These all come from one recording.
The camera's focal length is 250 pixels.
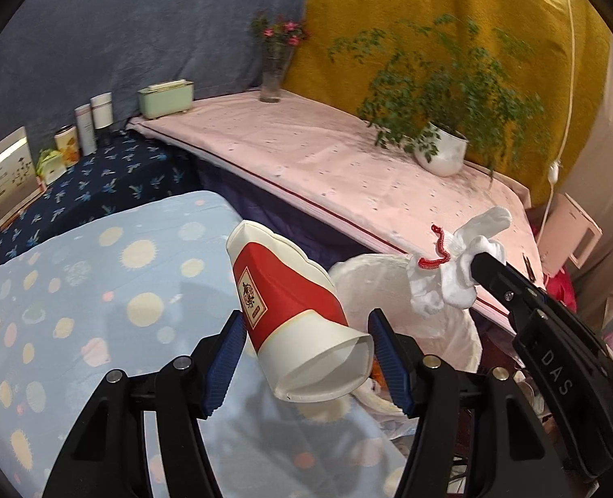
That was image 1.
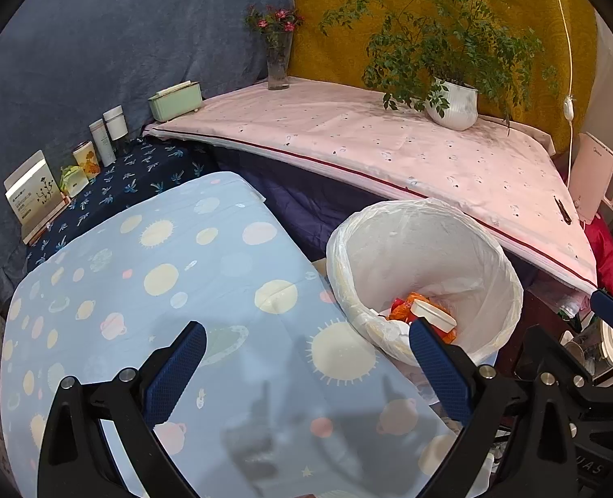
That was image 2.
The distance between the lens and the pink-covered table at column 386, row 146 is 0.453 m.
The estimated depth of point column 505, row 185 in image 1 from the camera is 0.698 m.
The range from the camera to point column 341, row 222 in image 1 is 0.429 m.
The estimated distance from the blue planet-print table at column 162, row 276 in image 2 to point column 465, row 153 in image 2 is 0.623 m.
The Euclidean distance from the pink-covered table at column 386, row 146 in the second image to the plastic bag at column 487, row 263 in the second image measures 0.296 m.
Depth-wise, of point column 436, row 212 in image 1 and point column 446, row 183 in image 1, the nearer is point column 436, row 212 in image 1.
